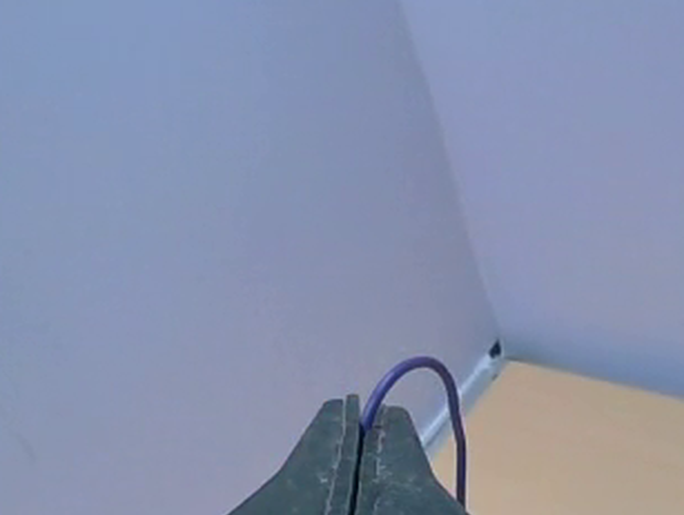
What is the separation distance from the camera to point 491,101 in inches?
35.20

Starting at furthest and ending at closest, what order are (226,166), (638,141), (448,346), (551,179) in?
(448,346), (551,179), (638,141), (226,166)

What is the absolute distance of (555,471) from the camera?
889mm

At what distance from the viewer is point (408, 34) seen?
89.7 centimetres

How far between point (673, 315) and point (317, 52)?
17.88 inches

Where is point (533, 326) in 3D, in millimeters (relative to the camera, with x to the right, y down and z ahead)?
(234, 85, 1046)

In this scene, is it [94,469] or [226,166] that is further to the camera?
[226,166]

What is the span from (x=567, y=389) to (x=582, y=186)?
248mm

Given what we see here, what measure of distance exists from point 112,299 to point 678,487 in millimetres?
558

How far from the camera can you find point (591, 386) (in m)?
0.98

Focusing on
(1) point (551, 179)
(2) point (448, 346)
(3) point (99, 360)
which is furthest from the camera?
(2) point (448, 346)

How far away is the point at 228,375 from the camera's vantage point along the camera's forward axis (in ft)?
2.55

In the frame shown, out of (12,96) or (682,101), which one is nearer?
(12,96)

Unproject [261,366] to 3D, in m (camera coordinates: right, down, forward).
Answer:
(-0.073, 0.102, 0.807)

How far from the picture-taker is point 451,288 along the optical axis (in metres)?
1.01

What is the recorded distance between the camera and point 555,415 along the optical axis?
0.96 meters

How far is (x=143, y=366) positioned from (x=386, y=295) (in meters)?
0.30

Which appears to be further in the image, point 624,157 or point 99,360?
point 624,157

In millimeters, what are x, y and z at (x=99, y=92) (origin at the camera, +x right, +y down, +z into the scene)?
(-174, -118, 653)

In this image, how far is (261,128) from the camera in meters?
0.77

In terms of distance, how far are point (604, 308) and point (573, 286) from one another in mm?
43

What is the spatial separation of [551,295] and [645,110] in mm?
276

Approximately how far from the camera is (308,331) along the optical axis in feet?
2.78
